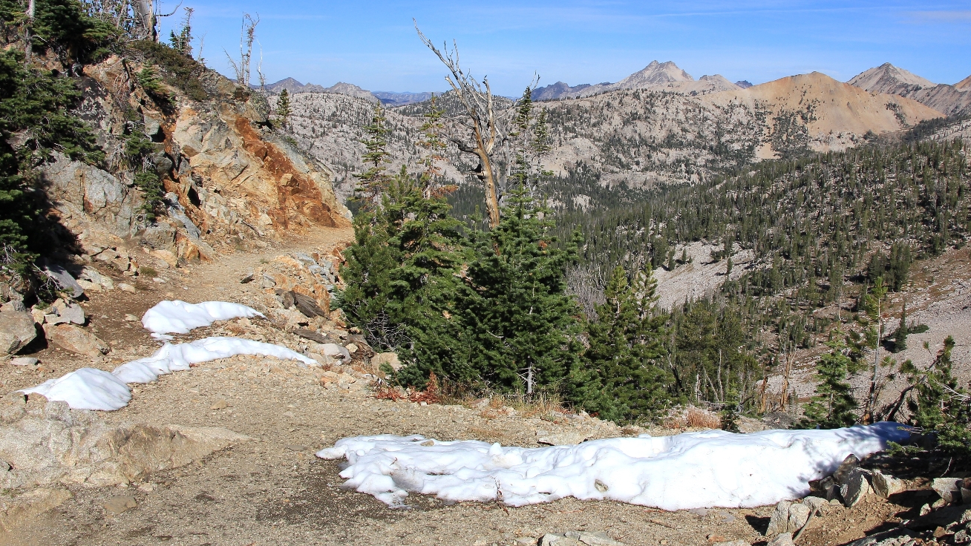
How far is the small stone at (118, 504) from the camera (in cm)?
612.1
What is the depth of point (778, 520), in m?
5.918
